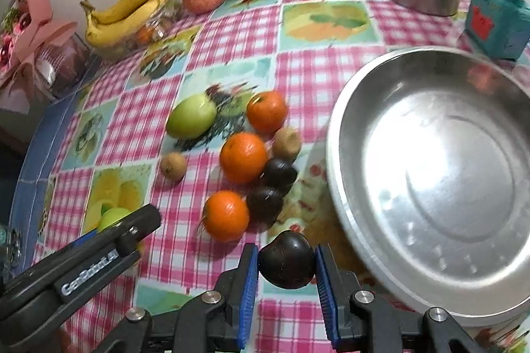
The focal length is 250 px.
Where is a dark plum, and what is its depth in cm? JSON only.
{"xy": [285, 258], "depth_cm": 10.8}
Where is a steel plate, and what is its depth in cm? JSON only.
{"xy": [452, 184], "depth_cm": 16.8}
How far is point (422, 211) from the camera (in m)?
0.17
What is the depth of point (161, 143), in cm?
24.9
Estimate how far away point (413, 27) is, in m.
0.23
